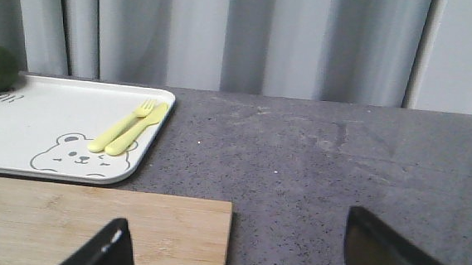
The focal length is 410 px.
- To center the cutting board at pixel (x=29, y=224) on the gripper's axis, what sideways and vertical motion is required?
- left by 18.9 cm, down by 13.7 cm
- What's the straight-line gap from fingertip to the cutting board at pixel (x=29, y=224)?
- 32.0 cm
